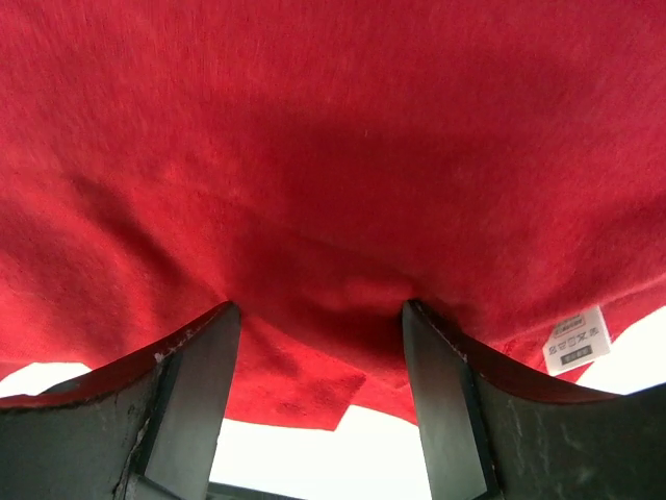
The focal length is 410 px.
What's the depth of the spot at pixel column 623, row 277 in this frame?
12.5 cm
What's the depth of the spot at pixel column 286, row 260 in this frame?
14.0 cm
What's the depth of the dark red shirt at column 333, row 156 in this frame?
11.4 cm
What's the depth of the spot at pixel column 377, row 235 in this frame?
12.7 cm
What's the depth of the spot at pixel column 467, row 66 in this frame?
9.4 cm
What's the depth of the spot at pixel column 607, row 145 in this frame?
10.3 cm
